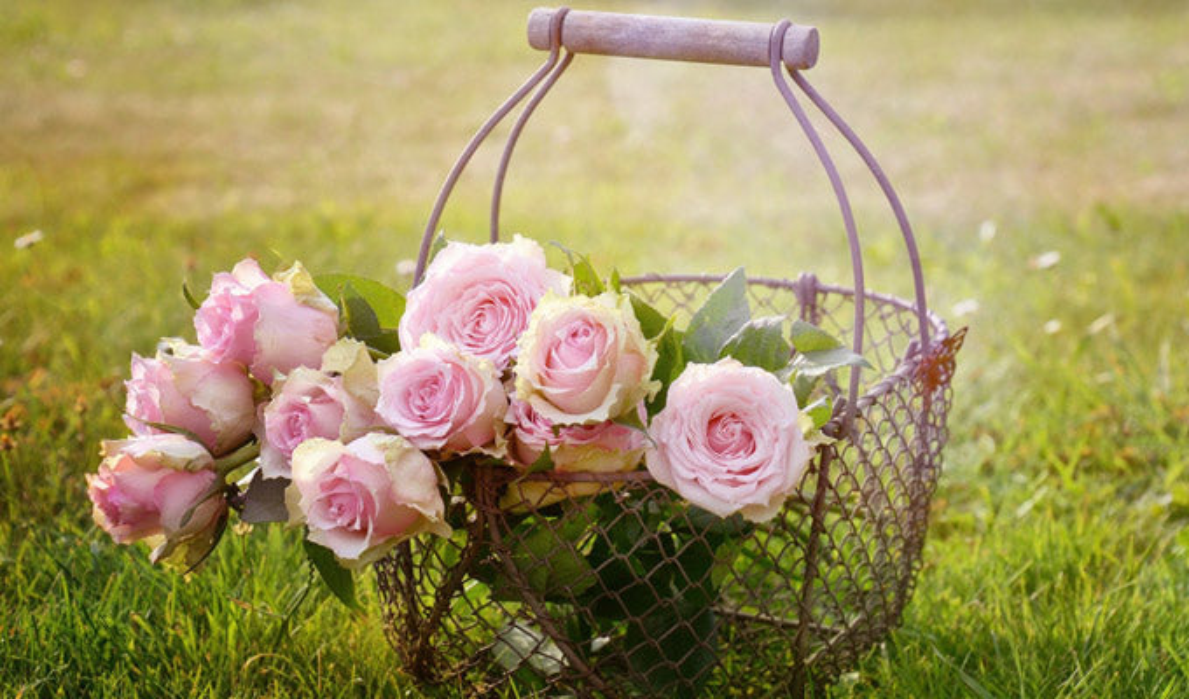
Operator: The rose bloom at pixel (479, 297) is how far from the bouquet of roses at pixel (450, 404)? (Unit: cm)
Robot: 4.9 cm
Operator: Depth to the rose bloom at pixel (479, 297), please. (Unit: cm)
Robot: 69.7 cm
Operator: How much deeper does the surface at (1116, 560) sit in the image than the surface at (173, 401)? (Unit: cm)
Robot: 21.4 cm
